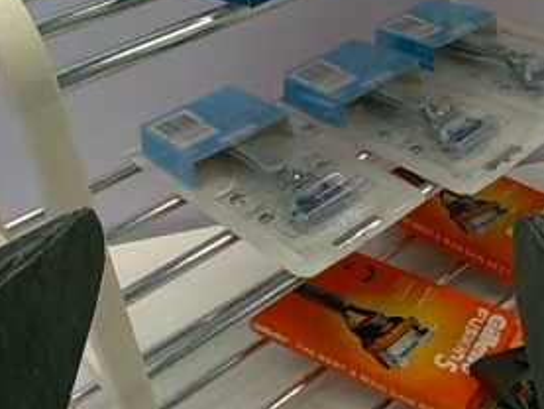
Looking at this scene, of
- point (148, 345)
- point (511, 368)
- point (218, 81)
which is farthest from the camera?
point (218, 81)

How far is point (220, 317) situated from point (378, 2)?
314 mm

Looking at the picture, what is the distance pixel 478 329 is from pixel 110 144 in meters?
0.384

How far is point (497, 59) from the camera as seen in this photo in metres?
0.583

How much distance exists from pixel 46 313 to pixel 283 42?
609mm

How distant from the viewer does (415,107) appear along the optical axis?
1.783 ft

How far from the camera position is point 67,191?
0.997 feet

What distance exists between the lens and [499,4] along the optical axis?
2.320 ft

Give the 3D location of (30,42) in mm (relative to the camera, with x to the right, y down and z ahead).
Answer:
(-84, -57, 274)

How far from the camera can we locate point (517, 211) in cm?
66.2

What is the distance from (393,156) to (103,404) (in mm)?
307

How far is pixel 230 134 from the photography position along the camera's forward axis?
519 mm

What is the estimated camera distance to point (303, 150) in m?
0.518

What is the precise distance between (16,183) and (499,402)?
0.485m

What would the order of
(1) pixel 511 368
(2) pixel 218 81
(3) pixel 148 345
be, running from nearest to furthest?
(1) pixel 511 368 → (3) pixel 148 345 → (2) pixel 218 81

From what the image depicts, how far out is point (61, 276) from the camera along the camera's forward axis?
130mm

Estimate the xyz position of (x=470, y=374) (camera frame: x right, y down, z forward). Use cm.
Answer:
(13.4, 11.4, 52.1)

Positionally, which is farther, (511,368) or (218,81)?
(218,81)

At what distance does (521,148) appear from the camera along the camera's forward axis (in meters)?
0.496

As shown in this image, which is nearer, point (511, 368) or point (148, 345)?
point (511, 368)

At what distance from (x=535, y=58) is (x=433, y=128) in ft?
0.412

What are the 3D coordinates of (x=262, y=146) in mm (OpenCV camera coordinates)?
(-6, -39, 519)
